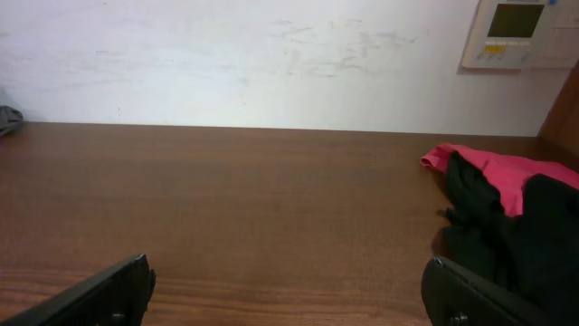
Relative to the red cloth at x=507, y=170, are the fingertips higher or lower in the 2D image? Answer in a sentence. In the 2D image, the fingertips appear lower than the red cloth at x=507, y=170.
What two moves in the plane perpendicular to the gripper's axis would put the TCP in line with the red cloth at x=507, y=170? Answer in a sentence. The in-plane displacement from the gripper axis to the red cloth at x=507, y=170 amounts to 29.9 cm to the right and 10.4 cm down.
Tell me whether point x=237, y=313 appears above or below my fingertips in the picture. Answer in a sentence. Point x=237, y=313 appears below the fingertips in the picture.
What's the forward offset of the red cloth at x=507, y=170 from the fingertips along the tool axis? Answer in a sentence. In the pointing direction, the distance still to close between the jaws and the red cloth at x=507, y=170 is 28.7 cm.
